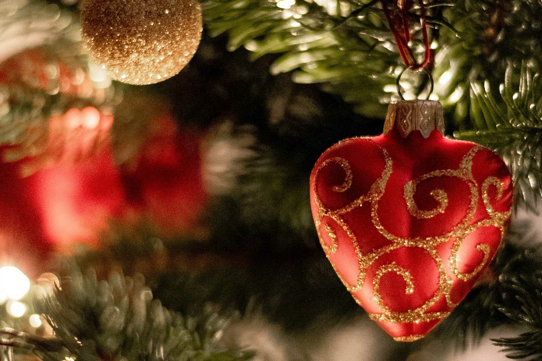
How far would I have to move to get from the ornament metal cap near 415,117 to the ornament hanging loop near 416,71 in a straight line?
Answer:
13 mm
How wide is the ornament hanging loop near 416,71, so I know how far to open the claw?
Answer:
10 mm
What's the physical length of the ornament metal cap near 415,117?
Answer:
17 mm
